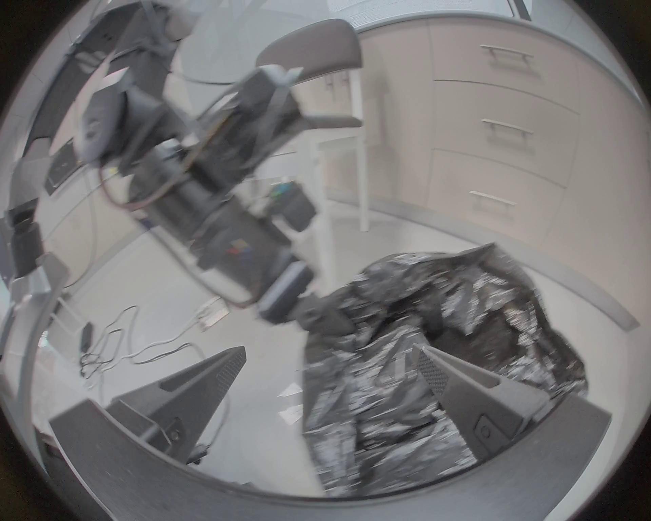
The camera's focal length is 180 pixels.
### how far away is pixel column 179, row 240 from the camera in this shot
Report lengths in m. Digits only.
0.10

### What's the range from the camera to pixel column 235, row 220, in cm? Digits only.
10

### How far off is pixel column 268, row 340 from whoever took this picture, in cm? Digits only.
43

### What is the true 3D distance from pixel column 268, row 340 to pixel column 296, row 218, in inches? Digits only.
16

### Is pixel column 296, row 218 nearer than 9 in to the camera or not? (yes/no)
yes

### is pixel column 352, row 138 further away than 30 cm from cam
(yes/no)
yes

